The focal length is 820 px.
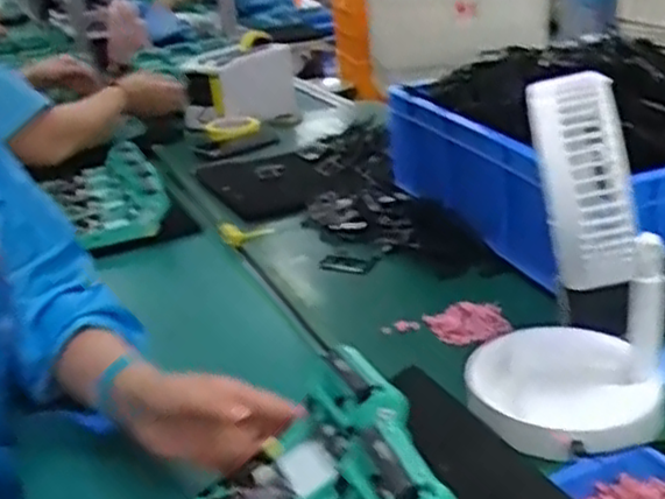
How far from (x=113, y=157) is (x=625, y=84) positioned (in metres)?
0.798

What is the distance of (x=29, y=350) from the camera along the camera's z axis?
30.41 inches

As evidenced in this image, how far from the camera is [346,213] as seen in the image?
3.460ft

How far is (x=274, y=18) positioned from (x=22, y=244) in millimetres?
2072

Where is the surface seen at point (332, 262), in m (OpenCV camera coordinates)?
(0.000, 0.016, 1.010)

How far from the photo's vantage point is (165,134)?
1599 mm

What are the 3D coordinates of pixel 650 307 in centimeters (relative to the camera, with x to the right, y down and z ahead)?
(25.4, 4.6, 65.4)

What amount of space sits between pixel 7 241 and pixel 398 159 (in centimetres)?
57.5

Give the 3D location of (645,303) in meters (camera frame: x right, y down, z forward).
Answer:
(0.250, 0.043, 0.654)

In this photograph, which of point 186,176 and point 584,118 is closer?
point 584,118

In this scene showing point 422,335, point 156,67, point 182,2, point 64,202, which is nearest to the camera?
point 422,335

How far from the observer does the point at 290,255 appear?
1.100 m

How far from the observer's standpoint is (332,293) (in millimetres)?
1100

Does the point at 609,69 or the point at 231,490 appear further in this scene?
the point at 609,69

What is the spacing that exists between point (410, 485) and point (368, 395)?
8.6 centimetres

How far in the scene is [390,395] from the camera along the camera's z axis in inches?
20.68

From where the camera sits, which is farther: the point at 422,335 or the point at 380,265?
the point at 380,265

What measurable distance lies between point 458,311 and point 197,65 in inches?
34.02

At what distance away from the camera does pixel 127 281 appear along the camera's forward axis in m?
1.181

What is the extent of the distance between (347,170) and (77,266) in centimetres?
54.2

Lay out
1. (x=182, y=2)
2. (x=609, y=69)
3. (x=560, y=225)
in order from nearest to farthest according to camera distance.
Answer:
1. (x=560, y=225)
2. (x=609, y=69)
3. (x=182, y=2)

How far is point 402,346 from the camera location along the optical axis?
82.4 cm

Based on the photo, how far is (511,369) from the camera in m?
0.744
